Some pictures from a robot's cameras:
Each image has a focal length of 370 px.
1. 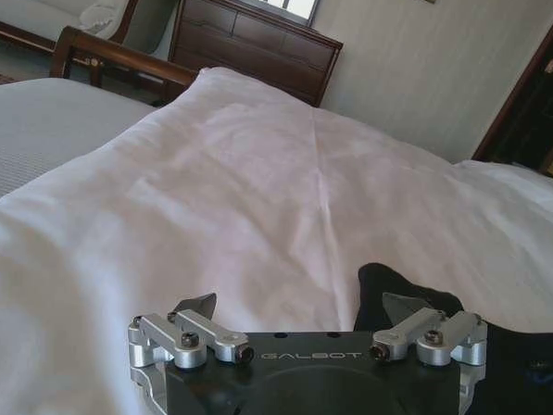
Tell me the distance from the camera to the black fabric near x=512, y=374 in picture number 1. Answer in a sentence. From the lens, the black fabric near x=512, y=374 in picture number 1 is about 11.9 in away.
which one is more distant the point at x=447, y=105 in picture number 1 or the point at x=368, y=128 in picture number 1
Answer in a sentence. Given the point at x=447, y=105 in picture number 1 and the point at x=368, y=128 in picture number 1, the farther one from the lens is the point at x=447, y=105 in picture number 1.
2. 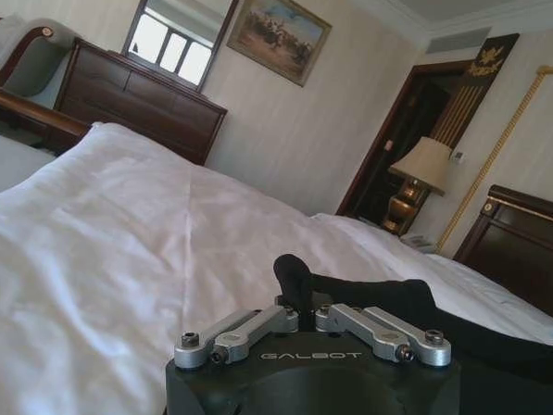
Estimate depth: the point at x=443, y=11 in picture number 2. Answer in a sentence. The point at x=443, y=11 in picture number 2 has a depth from the camera of 128.9 in.
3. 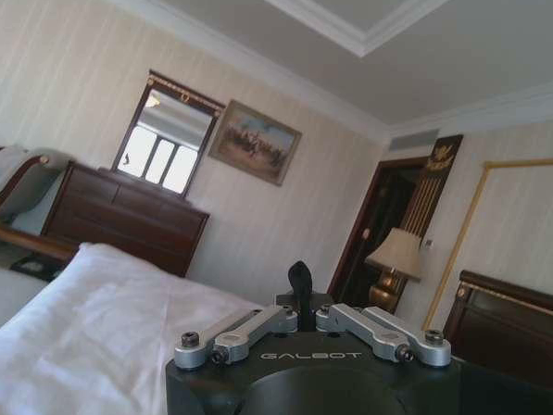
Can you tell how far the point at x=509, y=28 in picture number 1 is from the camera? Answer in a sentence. Looking through the camera, the point at x=509, y=28 in picture number 1 is about 115.0 in away.
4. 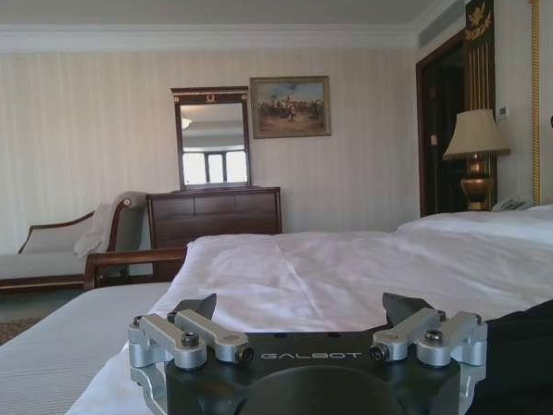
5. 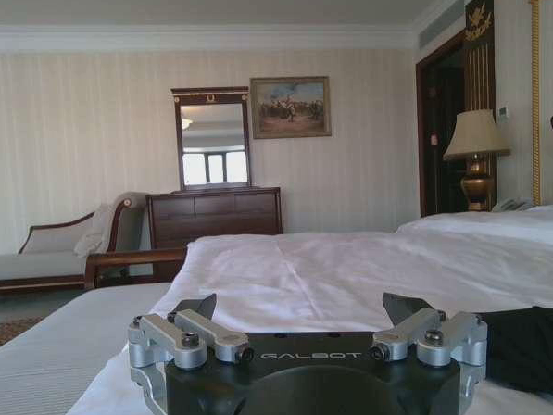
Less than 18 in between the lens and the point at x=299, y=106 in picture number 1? Nope.
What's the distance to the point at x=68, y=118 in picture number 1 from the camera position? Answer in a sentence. Along the camera's viewing axis, the point at x=68, y=118 in picture number 1 is 35.9 in out.
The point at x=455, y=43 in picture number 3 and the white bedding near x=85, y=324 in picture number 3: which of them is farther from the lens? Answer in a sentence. Comparing the white bedding near x=85, y=324 in picture number 3 and the point at x=455, y=43 in picture number 3, the more distant object is the point at x=455, y=43 in picture number 3.
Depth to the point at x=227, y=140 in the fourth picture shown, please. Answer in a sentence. The distance from the camera to the point at x=227, y=140 in the fourth picture shown comes out to 143.9 in.
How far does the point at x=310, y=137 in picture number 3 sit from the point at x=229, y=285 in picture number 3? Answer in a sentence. distance from the point at x=229, y=285 in picture number 3 to the point at x=310, y=137 in picture number 3 is roughly 69.4 in
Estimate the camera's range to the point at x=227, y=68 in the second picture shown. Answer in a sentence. The point at x=227, y=68 in the second picture shown sits 131.2 in from the camera.
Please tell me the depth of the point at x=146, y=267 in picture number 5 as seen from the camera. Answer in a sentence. The distance from the camera to the point at x=146, y=267 in picture number 5 comes out to 138.3 in.
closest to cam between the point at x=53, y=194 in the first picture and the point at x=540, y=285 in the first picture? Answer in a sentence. When the point at x=53, y=194 in the first picture and the point at x=540, y=285 in the first picture are compared by distance to the camera, the closer is the point at x=53, y=194 in the first picture.
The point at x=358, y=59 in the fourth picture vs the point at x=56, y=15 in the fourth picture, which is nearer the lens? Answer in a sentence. Depth-wise, of the point at x=358, y=59 in the fourth picture and the point at x=56, y=15 in the fourth picture, the nearer is the point at x=56, y=15 in the fourth picture.
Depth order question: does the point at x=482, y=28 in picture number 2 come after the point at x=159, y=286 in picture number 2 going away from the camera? Yep.
